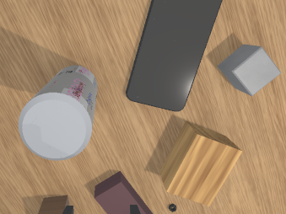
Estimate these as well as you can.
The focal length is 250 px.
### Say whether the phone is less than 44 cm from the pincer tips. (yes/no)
Yes

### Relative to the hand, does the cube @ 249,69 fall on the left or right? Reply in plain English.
right

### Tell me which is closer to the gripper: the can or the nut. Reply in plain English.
The answer is the can.

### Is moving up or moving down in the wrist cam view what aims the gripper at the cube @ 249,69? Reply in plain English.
That's a move up.

